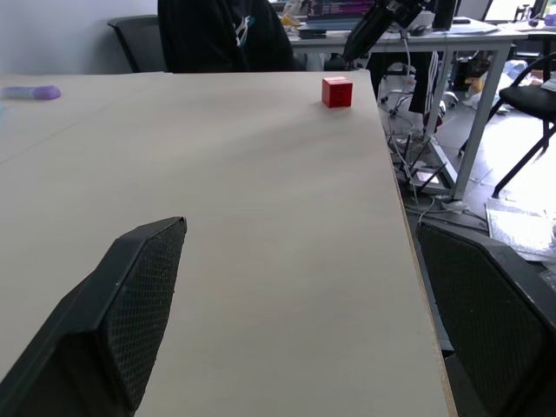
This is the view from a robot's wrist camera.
1. The surface at 122,378 or the red cube at 337,91, which one's closer? Tell me briefly.
The nearer one is the surface at 122,378.
2. the surface at 92,112 further than 1100mm from cam
Yes or no?
No.
3. Any idea how far the surface at 371,147 is from the red cube at 337,91, in millimetres? Tell me briefly.
Somewhere around 140mm.
4. How far away does the surface at 143,235 sit from the point where this was shot, in millimetres? Tell me briefly.
The depth is 80mm.
5. Is the surface at 213,182 less than 630mm out from the lens? Yes or no?
Yes.
